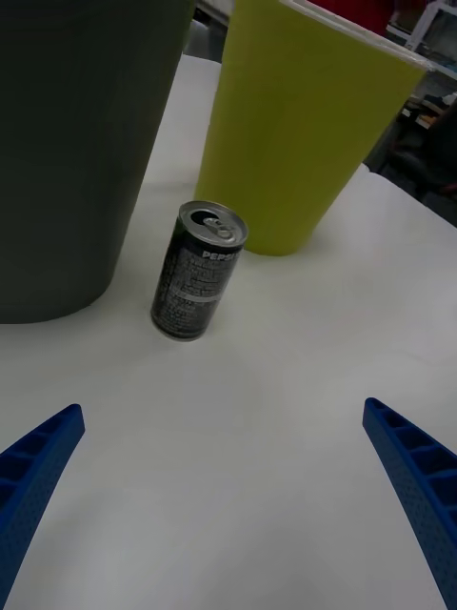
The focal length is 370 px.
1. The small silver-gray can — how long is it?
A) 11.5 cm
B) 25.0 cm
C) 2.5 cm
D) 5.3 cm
A)
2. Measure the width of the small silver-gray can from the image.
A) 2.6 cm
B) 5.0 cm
B)
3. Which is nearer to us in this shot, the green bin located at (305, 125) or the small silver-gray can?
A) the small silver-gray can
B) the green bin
A)
